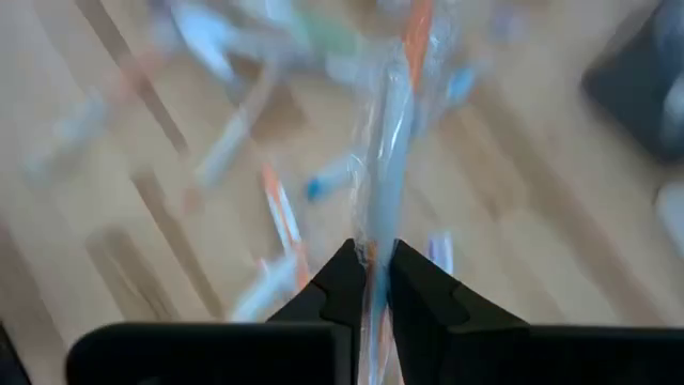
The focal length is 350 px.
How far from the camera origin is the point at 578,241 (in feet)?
0.97

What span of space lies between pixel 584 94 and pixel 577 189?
0.10m

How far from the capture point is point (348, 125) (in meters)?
0.28

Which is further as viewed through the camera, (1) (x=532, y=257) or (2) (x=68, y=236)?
(1) (x=532, y=257)

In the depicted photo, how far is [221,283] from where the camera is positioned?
0.759 ft

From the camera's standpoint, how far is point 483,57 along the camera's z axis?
326 millimetres

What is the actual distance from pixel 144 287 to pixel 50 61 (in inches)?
6.93

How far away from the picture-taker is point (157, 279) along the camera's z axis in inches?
8.84

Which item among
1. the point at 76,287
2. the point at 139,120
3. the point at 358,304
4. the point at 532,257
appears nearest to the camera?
the point at 358,304

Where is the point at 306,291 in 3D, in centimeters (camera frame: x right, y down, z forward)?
(-0.7, 2.0, 7.0)

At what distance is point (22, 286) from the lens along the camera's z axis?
8.24 inches

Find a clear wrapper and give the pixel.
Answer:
(390, 139)

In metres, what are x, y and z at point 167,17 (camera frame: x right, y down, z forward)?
(-0.134, -0.135, 0.264)

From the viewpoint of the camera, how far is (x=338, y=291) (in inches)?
2.77

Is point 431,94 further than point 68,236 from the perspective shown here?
Yes

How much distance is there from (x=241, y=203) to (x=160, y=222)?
54 mm

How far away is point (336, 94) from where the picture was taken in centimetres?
28.4

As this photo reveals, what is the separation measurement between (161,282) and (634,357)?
243 millimetres
